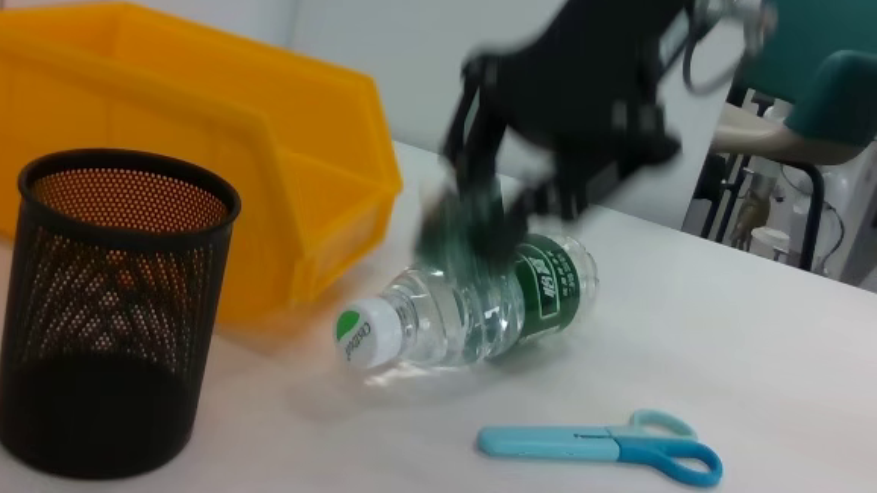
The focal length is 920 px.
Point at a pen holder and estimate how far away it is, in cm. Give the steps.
Pixel: (111, 334)
Edge pixels: (6, 304), (213, 326)
Span in pixels = sqrt((213 - 6)^2 + (326 - 304)^2) = 208 px
True span: about 7.5 cm
Depth = focal length * true span / span in pixels = 920 * 7.5 / 208 = 33.2 cm
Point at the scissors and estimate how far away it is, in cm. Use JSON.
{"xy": [604, 442], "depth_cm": 43.5}
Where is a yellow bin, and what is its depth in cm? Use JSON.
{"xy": [166, 131], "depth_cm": 45.3}
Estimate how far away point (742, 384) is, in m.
0.543
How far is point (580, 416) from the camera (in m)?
0.470
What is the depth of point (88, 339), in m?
0.331
